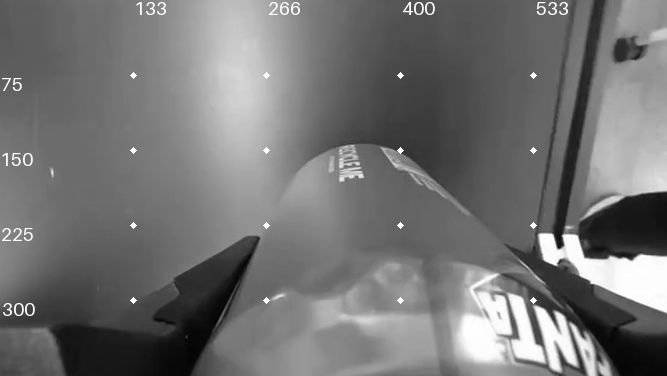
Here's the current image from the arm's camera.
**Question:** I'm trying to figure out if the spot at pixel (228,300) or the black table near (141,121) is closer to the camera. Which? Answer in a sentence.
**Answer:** Measured from the camera, the closer of the spot at pixel (228,300) and the black table near (141,121) is the spot at pixel (228,300).

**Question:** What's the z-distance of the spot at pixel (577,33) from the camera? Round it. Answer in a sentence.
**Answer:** The spot at pixel (577,33) has a depth from the camera of 16 cm.

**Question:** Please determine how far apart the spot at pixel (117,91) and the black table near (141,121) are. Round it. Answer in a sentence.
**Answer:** The vector from the spot at pixel (117,91) to the black table near (141,121) has a length of 2 cm.

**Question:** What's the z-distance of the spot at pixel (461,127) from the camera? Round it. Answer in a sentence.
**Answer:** The distance from the camera to the spot at pixel (461,127) is 17 cm.

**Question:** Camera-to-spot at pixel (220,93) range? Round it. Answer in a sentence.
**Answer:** The camera's distance to the spot at pixel (220,93) comes out to 18 cm.

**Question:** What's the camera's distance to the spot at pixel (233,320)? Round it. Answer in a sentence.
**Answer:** The spot at pixel (233,320) is at a depth of 6 cm.

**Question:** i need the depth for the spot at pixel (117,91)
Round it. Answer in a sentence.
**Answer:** The spot at pixel (117,91) lies at roughly 18 cm from the camera.

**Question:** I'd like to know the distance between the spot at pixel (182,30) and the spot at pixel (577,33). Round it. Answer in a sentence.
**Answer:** The direct distance between the spot at pixel (182,30) and the spot at pixel (577,33) works out to 18 cm.

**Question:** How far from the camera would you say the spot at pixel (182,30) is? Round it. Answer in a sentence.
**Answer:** The spot at pixel (182,30) has a depth from the camera of 17 cm.

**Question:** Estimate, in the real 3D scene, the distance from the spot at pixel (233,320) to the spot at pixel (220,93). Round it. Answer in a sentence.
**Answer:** The spot at pixel (233,320) and the spot at pixel (220,93) are 14 cm apart.

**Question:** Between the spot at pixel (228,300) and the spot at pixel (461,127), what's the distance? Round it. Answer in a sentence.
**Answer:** The real-world distance between the spot at pixel (228,300) and the spot at pixel (461,127) is approximately 14 cm.

